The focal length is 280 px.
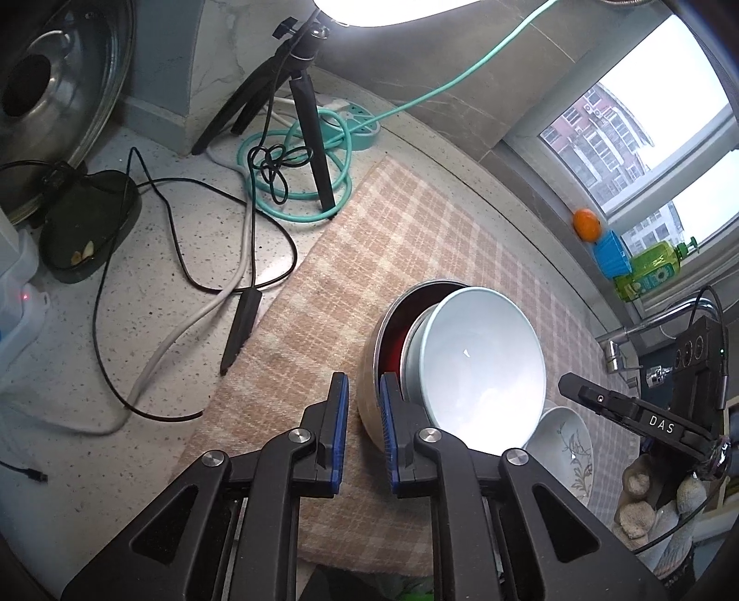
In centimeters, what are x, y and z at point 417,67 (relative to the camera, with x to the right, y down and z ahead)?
(8.7, -38.7, 33.2)

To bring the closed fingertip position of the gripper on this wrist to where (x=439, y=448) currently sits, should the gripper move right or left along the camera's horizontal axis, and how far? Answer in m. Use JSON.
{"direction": "right", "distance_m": 0.022}

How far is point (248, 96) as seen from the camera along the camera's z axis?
0.190 metres

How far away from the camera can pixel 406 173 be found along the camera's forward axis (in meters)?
0.339

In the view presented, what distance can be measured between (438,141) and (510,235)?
8.42 inches

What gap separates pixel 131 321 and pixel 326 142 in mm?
308

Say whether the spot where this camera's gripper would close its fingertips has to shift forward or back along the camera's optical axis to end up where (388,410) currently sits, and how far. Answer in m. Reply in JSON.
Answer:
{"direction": "back", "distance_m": 0.035}

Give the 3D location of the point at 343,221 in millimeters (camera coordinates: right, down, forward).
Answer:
(-19, -79, 253)

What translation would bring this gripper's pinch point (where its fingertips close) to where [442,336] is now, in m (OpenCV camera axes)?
(0.044, -0.019, 0.024)

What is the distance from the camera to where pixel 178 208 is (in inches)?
8.97

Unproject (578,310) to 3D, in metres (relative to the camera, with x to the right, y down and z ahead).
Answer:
(0.481, 0.006, 0.506)

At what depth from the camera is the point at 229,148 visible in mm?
279

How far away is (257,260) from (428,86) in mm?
392

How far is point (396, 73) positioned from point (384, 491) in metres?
0.556

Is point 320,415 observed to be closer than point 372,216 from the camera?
Yes

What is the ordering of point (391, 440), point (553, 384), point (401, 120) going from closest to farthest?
point (391, 440) → point (553, 384) → point (401, 120)

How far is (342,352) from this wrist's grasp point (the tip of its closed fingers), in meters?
0.088

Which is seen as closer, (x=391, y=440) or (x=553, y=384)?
(x=391, y=440)

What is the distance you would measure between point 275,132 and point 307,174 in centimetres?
9.1

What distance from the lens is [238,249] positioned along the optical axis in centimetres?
24.2

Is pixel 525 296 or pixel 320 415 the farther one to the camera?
pixel 525 296

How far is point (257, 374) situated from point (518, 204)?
50.7 cm

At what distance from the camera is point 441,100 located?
1.196 feet

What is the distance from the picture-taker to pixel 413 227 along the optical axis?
302 mm

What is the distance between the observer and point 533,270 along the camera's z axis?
0.458 metres

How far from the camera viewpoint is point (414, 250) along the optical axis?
0.288 m

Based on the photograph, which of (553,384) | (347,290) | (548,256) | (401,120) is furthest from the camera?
(548,256)
